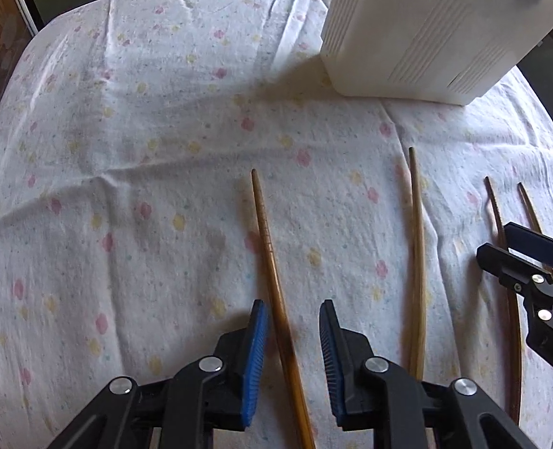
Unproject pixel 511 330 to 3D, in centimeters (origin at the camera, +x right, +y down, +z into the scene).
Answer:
(15.8, 7.0, 14.2)

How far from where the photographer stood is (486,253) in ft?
0.47

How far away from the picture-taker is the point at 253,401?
0.07 meters

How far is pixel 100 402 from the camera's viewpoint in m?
0.06

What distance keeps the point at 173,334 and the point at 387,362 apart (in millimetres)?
94

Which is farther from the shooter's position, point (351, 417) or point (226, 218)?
point (226, 218)

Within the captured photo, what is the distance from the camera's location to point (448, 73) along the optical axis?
15.3 cm

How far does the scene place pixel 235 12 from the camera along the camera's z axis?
0.20 m

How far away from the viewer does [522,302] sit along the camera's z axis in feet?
0.49

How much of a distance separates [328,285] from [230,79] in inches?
5.45

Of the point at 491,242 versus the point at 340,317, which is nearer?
the point at 340,317

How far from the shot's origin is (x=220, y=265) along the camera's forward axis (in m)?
0.14

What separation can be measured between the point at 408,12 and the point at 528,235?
0.507ft

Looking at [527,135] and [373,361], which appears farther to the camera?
[527,135]

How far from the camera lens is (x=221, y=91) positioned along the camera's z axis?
16.7 centimetres

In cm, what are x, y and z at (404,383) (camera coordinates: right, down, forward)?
(3.4, 4.3, 6.5)

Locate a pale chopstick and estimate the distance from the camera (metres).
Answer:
(416, 236), 0.150 metres

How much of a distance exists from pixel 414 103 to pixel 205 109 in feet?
0.48
